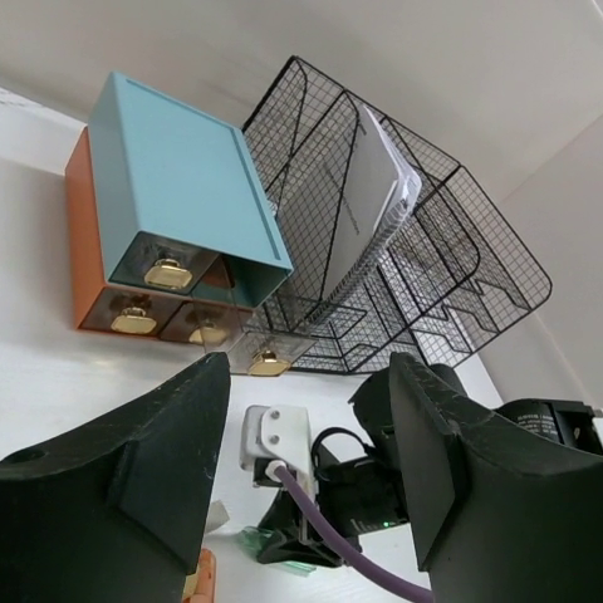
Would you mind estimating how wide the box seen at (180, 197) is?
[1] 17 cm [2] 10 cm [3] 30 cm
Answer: [1] 17 cm
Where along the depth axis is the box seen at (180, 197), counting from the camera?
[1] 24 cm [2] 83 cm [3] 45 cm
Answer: [3] 45 cm
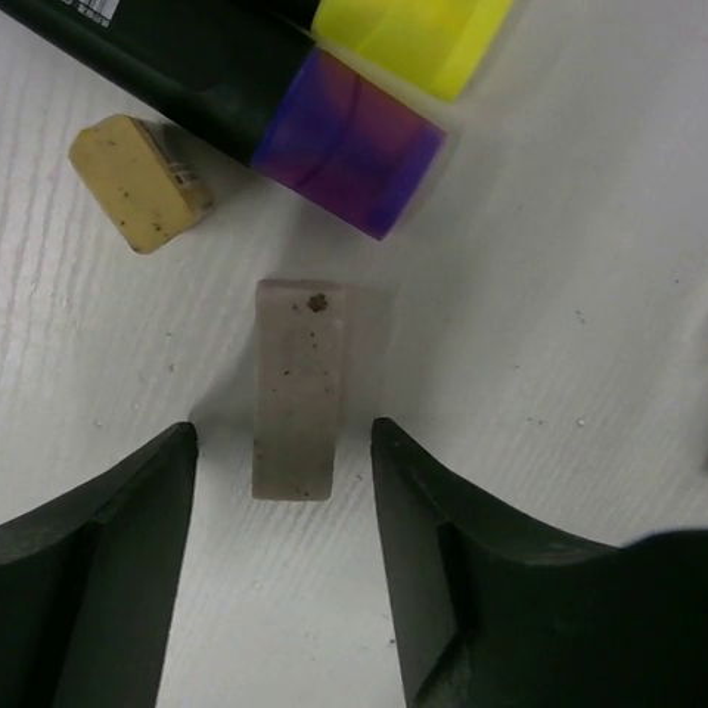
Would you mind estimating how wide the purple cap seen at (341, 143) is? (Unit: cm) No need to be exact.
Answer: 3 cm.
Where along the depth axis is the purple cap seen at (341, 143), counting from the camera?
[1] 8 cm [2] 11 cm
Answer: [2] 11 cm
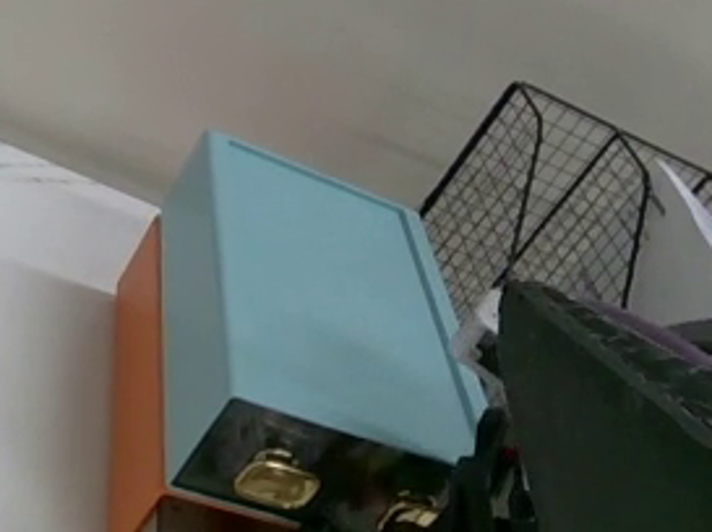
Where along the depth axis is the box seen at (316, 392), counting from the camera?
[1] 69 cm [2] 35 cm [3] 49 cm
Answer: [3] 49 cm
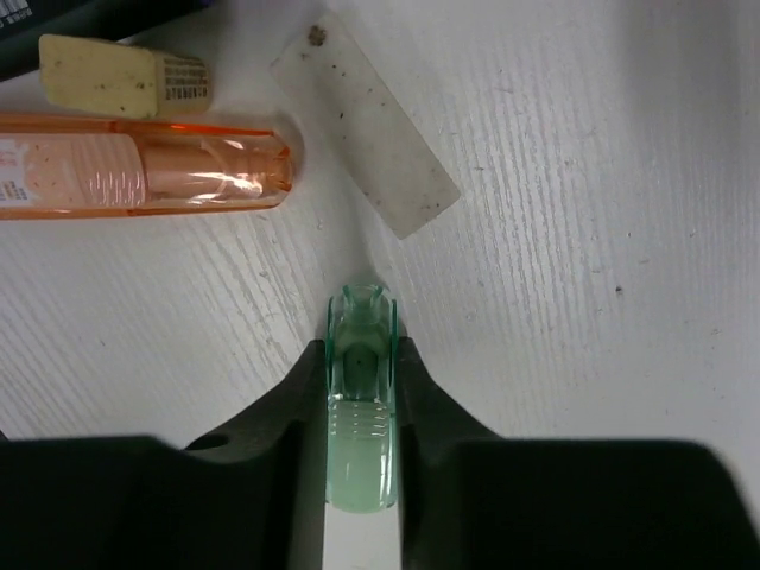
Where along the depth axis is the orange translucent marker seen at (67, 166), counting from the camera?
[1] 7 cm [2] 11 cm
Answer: [2] 11 cm
